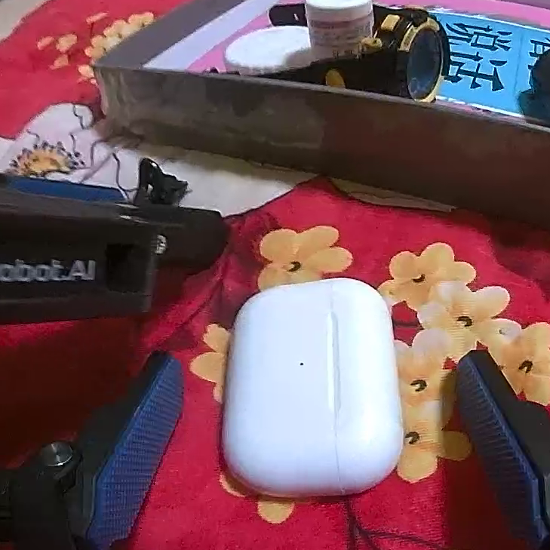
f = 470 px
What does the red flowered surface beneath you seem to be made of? Soft, plush fabric
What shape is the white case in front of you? It is a rectangle with heavily rounded corners.
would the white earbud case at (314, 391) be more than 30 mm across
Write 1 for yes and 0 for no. 1
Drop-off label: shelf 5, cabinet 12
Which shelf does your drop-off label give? Shelf 5
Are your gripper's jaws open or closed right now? Open
